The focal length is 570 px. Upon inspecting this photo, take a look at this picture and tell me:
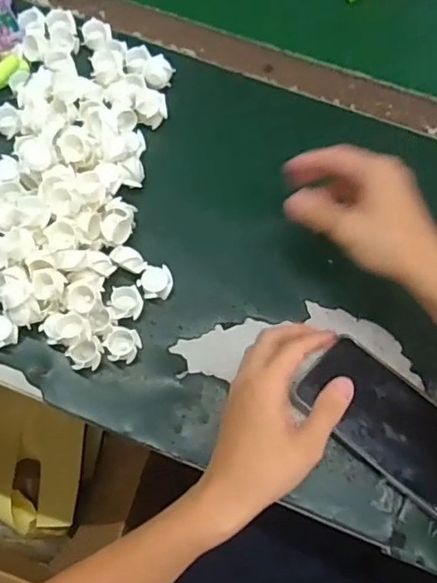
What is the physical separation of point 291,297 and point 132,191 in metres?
0.184

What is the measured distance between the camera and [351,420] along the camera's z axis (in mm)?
494

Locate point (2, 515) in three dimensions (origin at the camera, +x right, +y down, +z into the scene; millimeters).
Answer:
(-388, 406, 951)

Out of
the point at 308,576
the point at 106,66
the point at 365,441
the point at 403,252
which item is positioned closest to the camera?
the point at 403,252

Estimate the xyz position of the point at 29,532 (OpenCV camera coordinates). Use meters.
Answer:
(-0.345, 0.444, 0.965)

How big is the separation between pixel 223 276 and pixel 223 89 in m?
0.204

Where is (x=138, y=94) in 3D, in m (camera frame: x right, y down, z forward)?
(-0.080, -0.187, 0.585)

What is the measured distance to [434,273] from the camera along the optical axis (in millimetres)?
433

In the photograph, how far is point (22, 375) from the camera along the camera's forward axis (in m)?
0.501

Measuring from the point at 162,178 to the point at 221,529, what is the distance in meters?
0.347

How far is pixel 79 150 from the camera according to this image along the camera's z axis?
544 millimetres

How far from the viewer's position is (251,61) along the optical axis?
63.8cm

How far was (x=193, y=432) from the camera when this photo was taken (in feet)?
1.618

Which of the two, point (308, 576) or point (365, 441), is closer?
point (365, 441)

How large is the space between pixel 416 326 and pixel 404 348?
0.022 m

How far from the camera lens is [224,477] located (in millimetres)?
372

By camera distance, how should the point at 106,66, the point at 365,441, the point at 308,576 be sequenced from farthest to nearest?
the point at 106,66
the point at 308,576
the point at 365,441

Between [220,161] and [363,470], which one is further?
[220,161]

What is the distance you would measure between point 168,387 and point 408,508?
0.229 m

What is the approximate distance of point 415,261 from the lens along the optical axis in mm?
437

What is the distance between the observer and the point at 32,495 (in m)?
1.012

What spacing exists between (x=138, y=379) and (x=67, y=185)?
0.181 meters

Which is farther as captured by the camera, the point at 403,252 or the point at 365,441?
the point at 365,441
